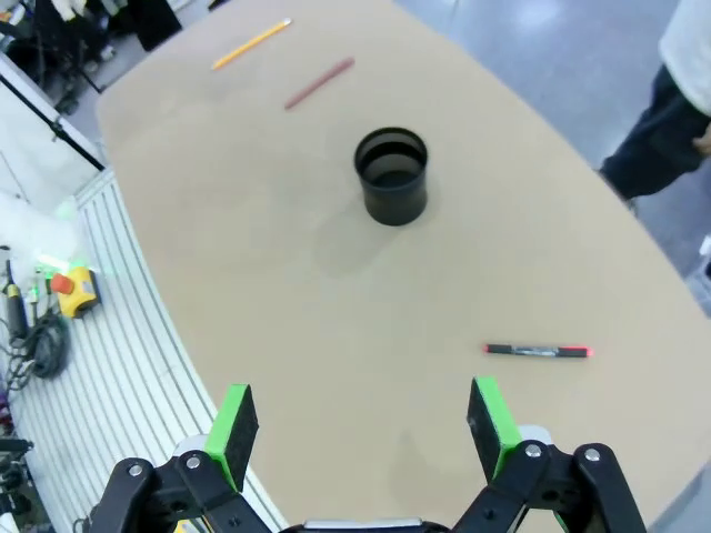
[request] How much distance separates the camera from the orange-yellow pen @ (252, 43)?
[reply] Roughly 655 mm from the viewpoint.
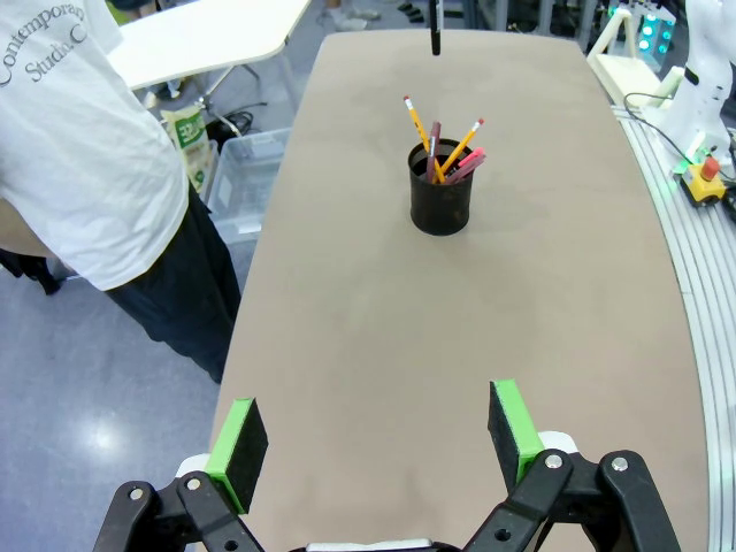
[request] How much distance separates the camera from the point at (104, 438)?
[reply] Roughly 1358 mm from the viewpoint.
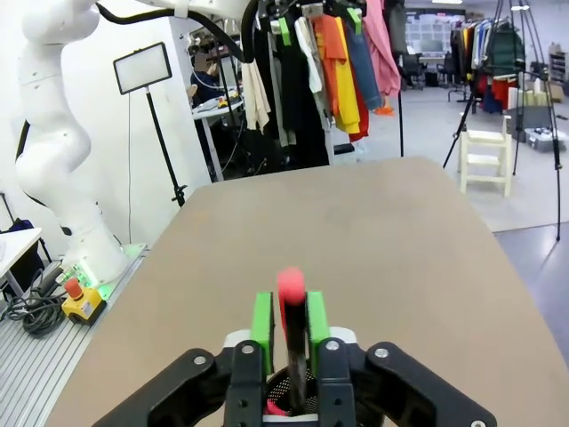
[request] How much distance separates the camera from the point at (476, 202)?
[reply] Roughly 2144 mm from the viewpoint.
